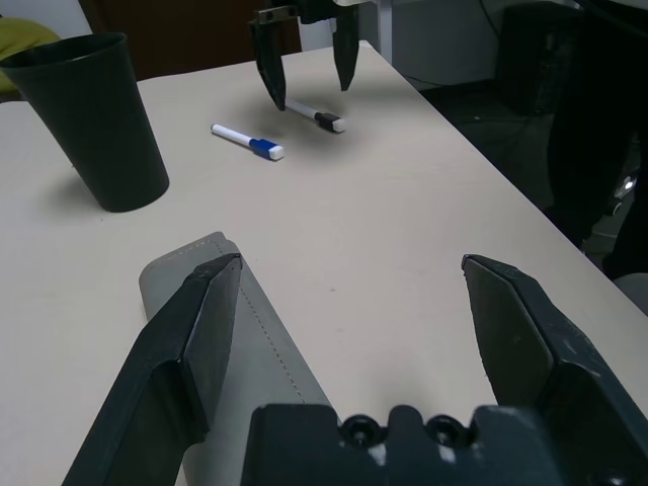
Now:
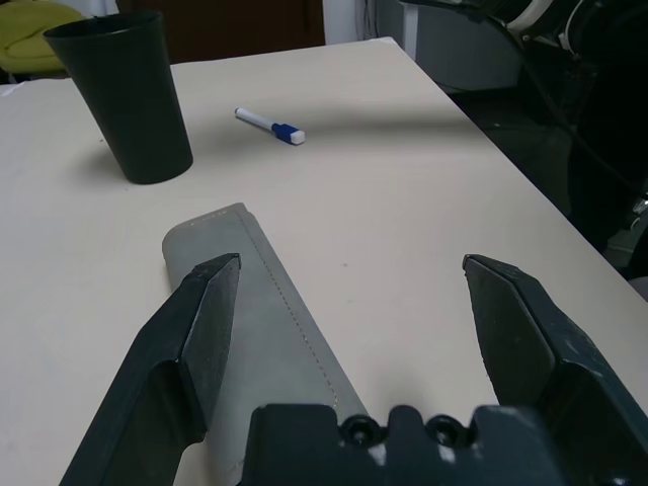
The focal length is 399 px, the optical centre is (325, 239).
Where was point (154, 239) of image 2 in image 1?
[130, 273]
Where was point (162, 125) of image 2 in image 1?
[133, 150]
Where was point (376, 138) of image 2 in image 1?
[356, 149]
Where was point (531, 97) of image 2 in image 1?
[507, 89]
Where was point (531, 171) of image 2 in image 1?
[512, 163]
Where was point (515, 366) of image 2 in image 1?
on the gripper
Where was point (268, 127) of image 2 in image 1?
[246, 142]
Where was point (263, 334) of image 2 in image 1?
[249, 378]
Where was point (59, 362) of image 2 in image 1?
[33, 418]
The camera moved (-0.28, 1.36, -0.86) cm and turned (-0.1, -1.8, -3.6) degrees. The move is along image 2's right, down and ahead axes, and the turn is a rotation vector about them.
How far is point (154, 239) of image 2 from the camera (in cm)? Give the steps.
In image 1: (130, 273)
Lens distortion: small
Without the rotation = (130, 273) rotated by (0.1, 1.8, 3.6) degrees = (144, 260)
Shift in y = 260 − 239 = 21 px
Pixels from centre = 260 − 239 = 21 px
Depth = (focal length × move down − pixels from centre × move ahead) / shift = (399 × 1.36 − 21 × (-0.86)) / 21 = (542.64 − (-18.06)) / 21 = 560.7 / 21 = 26.7 cm
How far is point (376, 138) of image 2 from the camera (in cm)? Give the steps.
In image 1: (356, 149)
Lens distortion: small
Without the rotation = (356, 149) rotated by (0.1, 1.8, 3.6) degrees = (374, 151)
Shift in y = 151 − 138 = 13 px
Pixels from centre = 151 − 239 = -88 px
Depth = (focal length × move down − pixels from centre × move ahead) / shift = (399 × 1.36 − (-88) × (-0.86)) / 13 = (542.64 − 75.68) / 13 = 466.96 / 13 = 35.9 cm
